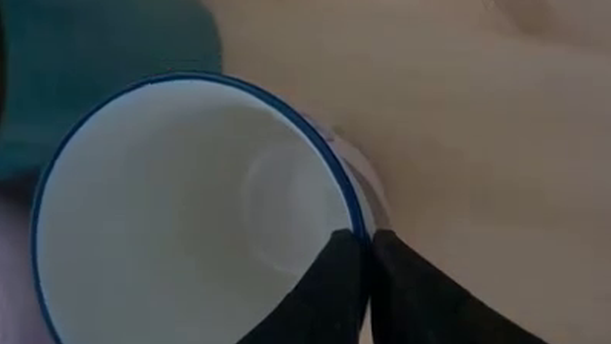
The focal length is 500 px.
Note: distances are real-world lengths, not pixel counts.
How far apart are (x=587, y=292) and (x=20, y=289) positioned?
208 millimetres

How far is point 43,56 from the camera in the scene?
0.522ft

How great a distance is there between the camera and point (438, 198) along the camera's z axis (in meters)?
0.203

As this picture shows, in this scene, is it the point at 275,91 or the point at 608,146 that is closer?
the point at 608,146

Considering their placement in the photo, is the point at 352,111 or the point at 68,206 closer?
the point at 68,206

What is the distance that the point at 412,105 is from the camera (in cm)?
20.4

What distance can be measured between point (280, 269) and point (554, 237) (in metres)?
0.104

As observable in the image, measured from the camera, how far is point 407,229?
0.212 meters

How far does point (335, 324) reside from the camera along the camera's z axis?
0.214 feet

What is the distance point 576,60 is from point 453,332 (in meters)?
0.148

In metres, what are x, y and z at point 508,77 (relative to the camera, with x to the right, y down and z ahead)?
(0.077, -0.036, 0.185)

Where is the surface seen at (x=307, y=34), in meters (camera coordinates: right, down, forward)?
(0.001, -0.061, 0.222)

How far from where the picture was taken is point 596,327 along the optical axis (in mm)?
181

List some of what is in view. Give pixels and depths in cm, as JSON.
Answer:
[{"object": "mug", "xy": [192, 221], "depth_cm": 15.8}]

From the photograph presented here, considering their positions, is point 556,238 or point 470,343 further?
point 556,238

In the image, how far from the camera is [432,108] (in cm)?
20.0

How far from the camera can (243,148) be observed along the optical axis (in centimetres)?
16.0

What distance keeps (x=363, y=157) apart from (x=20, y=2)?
134 mm
